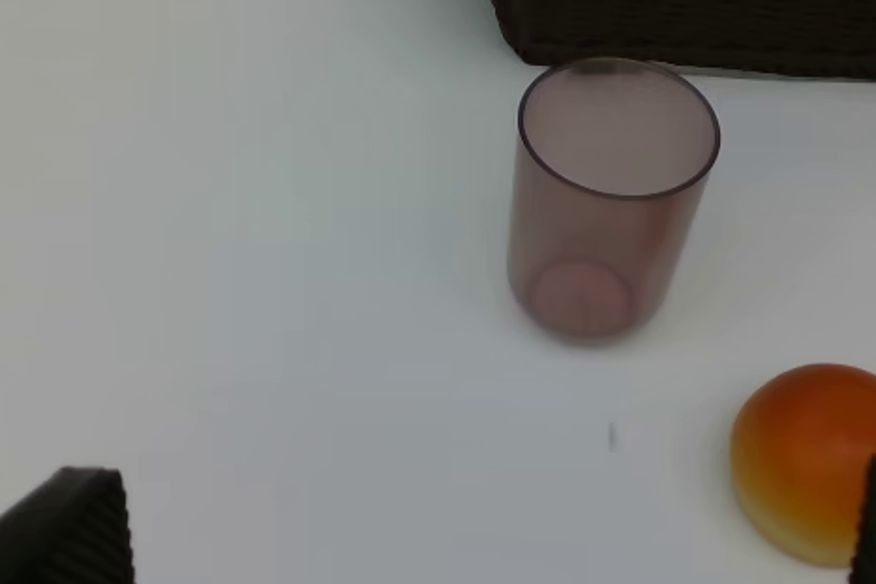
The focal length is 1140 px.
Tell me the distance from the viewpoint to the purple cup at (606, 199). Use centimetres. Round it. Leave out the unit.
38
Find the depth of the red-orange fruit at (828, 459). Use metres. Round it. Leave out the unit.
0.38
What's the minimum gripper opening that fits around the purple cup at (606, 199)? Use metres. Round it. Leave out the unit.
0.07
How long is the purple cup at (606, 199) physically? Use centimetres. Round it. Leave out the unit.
11
